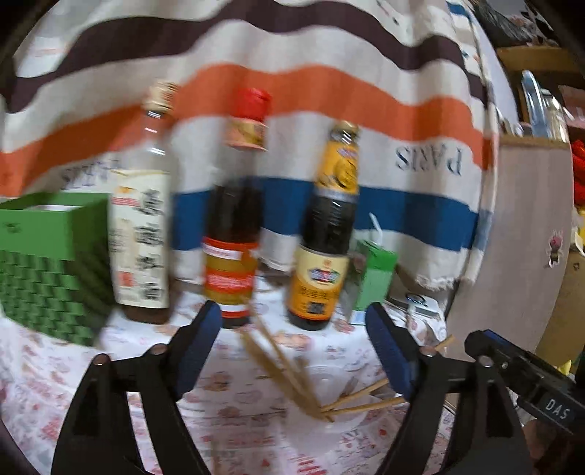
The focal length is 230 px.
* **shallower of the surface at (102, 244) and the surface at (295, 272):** The surface at (102, 244).
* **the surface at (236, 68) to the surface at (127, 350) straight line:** 331 mm.
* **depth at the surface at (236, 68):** 190 mm.
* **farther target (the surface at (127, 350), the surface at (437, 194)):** The surface at (437, 194).
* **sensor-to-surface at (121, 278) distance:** 182 mm.
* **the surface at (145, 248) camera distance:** 183 mm.
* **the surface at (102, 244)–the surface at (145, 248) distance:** 56 mm.
